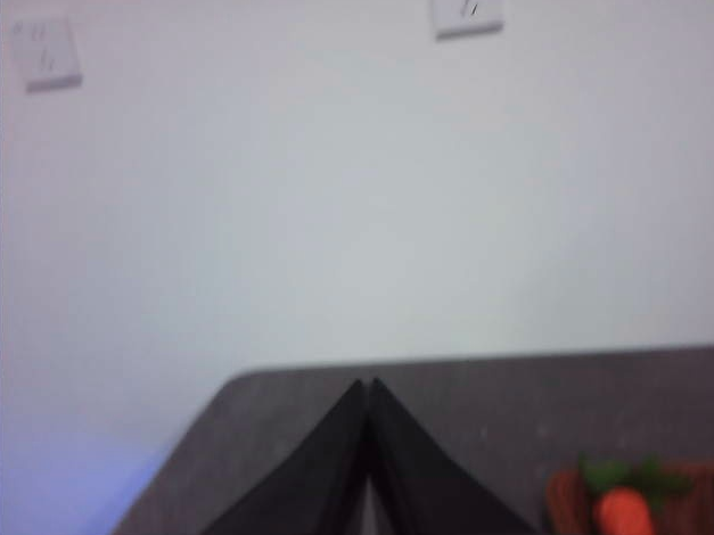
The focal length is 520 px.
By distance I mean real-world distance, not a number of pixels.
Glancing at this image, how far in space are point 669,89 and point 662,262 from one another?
0.781 feet

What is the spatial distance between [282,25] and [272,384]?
518mm

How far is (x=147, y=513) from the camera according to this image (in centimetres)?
55.3

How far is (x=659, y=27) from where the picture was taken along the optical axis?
26.19 inches

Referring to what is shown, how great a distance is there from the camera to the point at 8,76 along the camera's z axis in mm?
749

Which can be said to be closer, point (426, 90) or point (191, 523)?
point (191, 523)

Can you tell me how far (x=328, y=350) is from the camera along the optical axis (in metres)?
0.820

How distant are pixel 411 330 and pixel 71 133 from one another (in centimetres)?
58.1

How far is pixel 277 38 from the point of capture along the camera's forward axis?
0.712 m

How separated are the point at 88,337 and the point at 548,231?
731mm

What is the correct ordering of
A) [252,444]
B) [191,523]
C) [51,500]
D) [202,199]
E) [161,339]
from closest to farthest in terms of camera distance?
[191,523]
[252,444]
[202,199]
[161,339]
[51,500]

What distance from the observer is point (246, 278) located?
801 millimetres

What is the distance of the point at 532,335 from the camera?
78.6cm

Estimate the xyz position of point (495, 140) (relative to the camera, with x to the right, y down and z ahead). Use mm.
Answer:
(194, -177, 720)

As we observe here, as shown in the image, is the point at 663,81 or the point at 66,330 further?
the point at 66,330

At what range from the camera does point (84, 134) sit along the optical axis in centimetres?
76.5

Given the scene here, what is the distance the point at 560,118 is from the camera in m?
0.704

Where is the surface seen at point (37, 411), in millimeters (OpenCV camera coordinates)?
(-535, 241, 880)

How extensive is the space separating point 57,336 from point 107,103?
37.9 cm

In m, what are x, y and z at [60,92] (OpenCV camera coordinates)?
(-0.422, -0.250, 0.752)

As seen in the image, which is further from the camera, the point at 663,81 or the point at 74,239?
the point at 74,239

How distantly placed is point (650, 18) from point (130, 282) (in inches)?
32.44

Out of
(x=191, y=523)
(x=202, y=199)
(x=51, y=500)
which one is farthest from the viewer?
(x=51, y=500)
